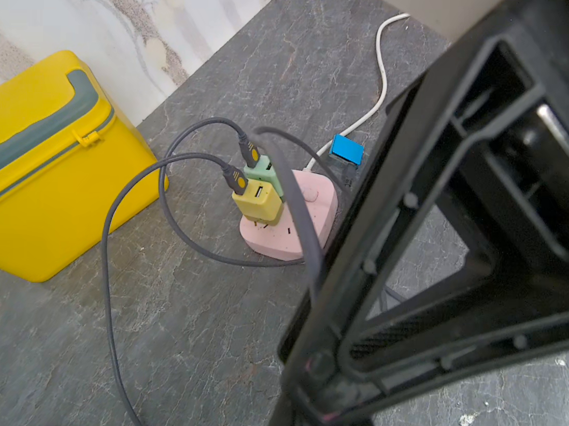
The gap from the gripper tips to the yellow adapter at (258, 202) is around 10.4 in.
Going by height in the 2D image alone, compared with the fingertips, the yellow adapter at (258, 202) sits higher.
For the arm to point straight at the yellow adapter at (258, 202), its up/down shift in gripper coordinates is 2.8 in down.
